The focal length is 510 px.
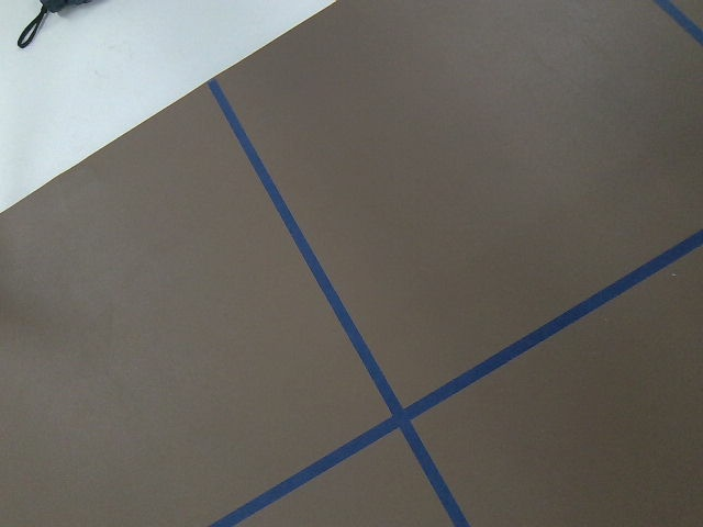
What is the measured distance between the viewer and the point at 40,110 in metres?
0.71

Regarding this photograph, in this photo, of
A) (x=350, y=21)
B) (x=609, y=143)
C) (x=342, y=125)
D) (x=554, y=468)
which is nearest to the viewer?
(x=554, y=468)

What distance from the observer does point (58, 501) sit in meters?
0.45

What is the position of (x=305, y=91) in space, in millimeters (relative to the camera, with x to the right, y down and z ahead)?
(-47, -178, 519)

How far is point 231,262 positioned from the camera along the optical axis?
0.48 m

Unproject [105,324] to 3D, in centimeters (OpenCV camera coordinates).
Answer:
(-23.6, 5.6, 49.0)

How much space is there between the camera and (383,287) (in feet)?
1.46

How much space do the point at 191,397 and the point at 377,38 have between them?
1.287 feet

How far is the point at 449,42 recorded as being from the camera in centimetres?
50.2

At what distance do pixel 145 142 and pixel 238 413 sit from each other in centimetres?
30.4

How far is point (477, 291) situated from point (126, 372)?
32.5 cm

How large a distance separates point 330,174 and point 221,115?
141 millimetres

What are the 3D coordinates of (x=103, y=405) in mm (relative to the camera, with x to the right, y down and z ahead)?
(-227, 128, 467)

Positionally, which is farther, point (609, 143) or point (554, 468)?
point (609, 143)

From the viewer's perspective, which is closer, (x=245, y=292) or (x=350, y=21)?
(x=245, y=292)

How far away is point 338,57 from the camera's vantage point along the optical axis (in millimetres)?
523

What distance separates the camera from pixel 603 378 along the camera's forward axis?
39.1 centimetres

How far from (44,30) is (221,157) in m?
0.47

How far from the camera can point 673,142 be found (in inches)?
16.98

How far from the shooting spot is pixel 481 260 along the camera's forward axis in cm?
43.5

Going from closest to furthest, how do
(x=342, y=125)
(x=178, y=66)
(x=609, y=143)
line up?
(x=609, y=143), (x=342, y=125), (x=178, y=66)

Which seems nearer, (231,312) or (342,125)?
(231,312)

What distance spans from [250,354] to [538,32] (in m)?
0.40
